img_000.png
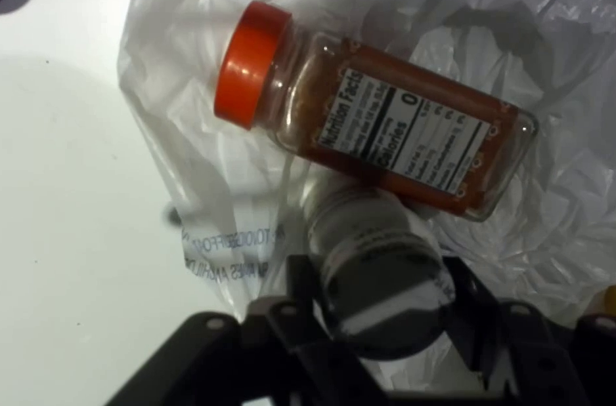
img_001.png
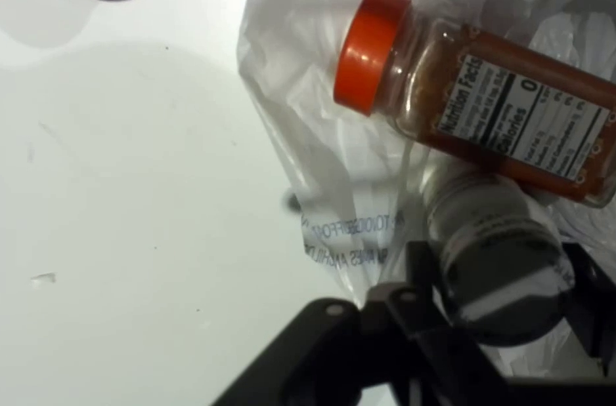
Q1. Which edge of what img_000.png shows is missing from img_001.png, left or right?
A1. right

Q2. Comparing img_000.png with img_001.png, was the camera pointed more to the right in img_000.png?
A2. yes

